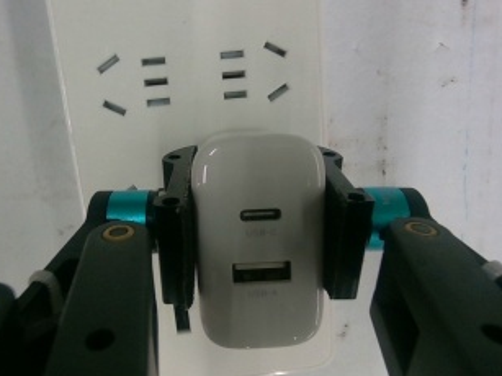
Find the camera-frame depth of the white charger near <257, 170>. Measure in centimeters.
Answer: 8.5 centimeters
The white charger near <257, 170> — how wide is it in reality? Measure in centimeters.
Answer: 3.0 centimeters
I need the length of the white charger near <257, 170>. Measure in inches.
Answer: 2.2 inches
